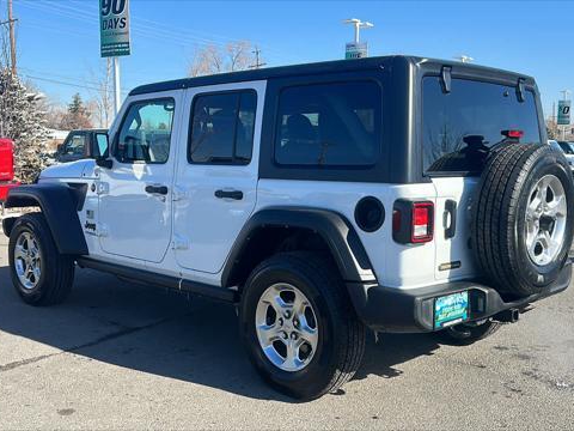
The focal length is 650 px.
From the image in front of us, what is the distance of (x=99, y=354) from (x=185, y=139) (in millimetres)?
1790

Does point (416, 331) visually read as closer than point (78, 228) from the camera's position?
Yes

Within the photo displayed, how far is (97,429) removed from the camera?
146 inches

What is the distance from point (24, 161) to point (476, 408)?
15650 millimetres

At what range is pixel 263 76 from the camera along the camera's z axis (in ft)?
14.7

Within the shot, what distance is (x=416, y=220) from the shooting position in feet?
12.1

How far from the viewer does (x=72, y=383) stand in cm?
441

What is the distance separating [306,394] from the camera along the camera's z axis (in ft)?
13.4

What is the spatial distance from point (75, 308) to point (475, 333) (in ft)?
12.4

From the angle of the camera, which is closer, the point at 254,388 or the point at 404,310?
the point at 404,310

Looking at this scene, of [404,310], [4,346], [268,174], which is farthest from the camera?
[4,346]

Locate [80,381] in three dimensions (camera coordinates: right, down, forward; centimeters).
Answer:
(-142, 114, 446)

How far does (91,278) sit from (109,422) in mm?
4260

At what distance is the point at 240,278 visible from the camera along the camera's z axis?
461 cm

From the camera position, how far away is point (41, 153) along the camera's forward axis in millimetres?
19528

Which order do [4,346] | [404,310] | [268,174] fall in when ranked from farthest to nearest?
[4,346] → [268,174] → [404,310]

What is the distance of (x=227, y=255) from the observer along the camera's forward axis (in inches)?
179

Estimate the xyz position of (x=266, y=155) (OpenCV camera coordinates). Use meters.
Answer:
(-0.14, -0.41, 4.37)

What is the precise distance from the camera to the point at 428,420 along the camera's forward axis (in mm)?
3809

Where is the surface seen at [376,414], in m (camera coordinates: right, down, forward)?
(0.54, 1.20, 3.90)

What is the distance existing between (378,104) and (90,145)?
292 centimetres

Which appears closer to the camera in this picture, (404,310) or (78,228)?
(404,310)

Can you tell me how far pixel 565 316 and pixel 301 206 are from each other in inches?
133
